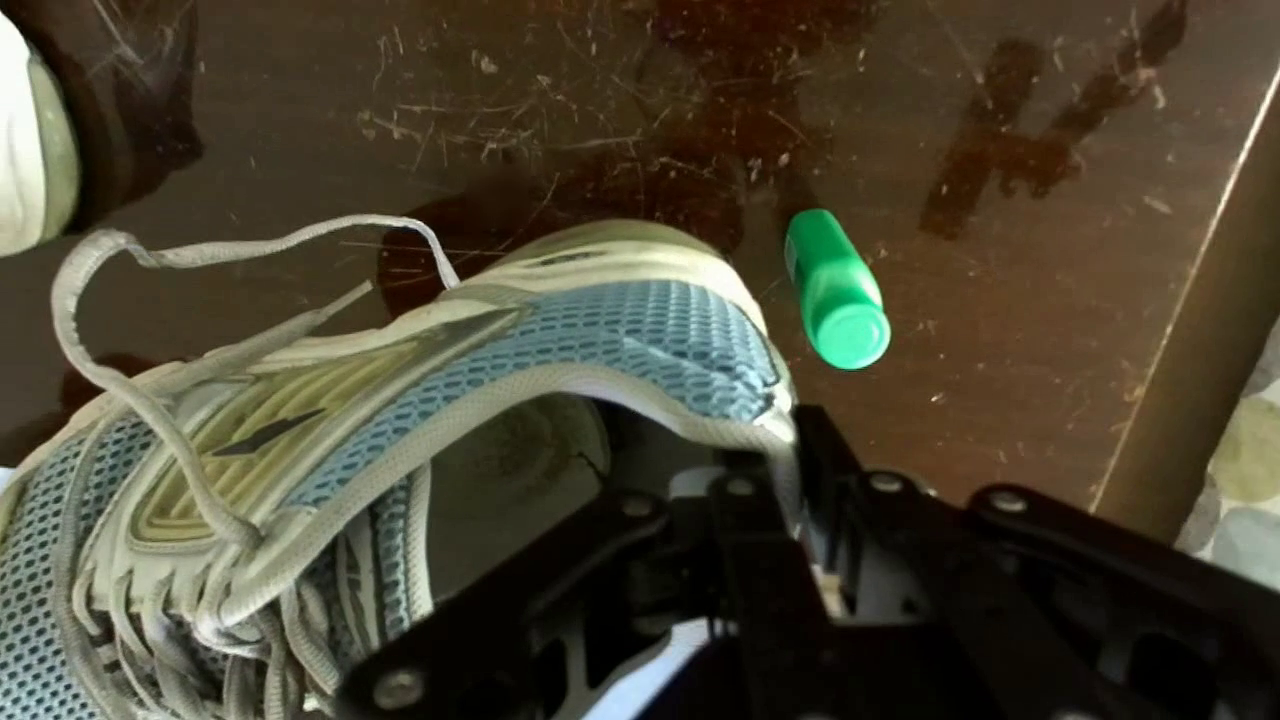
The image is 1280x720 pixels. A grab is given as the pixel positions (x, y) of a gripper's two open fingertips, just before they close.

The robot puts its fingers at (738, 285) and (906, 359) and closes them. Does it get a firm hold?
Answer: Yes

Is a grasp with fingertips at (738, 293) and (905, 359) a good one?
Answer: Yes

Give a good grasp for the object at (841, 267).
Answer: [[768, 297], [904, 284]]

